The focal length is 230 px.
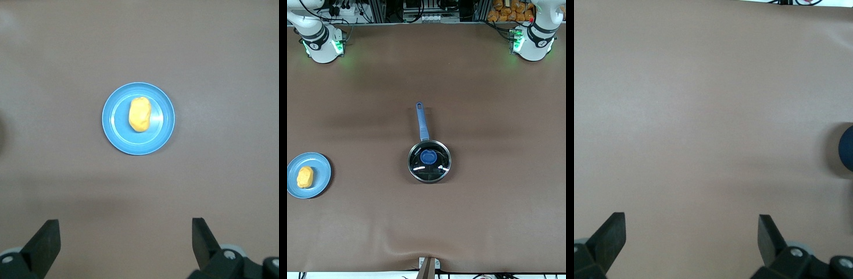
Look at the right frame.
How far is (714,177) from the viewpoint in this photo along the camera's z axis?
68.2cm

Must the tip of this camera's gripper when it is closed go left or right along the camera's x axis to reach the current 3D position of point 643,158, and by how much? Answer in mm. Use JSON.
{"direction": "left", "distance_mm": 194}

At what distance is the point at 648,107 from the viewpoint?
0.663m

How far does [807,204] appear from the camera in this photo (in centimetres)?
70.2

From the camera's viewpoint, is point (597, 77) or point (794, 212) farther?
point (794, 212)

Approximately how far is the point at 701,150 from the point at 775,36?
1.333ft

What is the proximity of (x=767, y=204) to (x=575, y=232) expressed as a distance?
591 mm

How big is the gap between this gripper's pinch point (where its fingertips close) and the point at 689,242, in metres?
0.582

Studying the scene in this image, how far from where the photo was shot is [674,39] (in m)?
0.662

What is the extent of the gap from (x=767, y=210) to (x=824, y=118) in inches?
13.01

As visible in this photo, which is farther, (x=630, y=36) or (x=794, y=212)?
(x=794, y=212)

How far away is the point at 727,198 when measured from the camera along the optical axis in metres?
0.686

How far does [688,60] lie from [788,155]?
1.368ft

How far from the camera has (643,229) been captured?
0.674m

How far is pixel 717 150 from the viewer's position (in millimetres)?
679

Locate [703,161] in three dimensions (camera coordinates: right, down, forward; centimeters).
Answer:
(-3.1, 6.7, 67.8)

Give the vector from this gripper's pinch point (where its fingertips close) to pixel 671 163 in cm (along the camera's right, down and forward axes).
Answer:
(-11.0, 0.8, 51.0)

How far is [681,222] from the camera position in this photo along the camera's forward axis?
680mm

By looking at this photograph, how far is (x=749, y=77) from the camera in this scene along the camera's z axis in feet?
2.226

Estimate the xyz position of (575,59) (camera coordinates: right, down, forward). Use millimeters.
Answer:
(-405, -235, 646)

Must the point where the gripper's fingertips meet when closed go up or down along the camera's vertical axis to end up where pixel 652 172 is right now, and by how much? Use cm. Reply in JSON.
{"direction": "down", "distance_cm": 3.5}

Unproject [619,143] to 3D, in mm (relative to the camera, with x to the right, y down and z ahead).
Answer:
(-280, 13, 662)

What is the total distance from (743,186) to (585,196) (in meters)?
0.480

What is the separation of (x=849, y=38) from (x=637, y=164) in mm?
743
